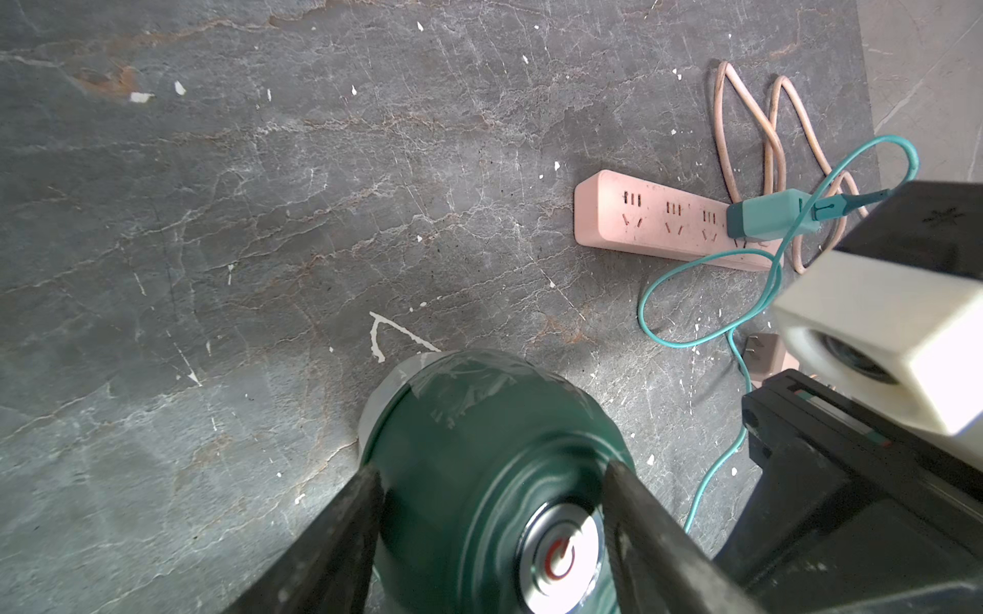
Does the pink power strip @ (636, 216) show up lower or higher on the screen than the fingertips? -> Higher
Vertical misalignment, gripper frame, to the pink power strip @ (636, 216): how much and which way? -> Up by 3 centimeters
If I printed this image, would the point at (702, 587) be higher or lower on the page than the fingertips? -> Lower
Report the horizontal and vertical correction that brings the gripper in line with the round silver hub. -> Right by 2 centimeters, then down by 0 centimeters
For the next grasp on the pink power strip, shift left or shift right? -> Right
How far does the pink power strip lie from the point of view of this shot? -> 23 centimeters
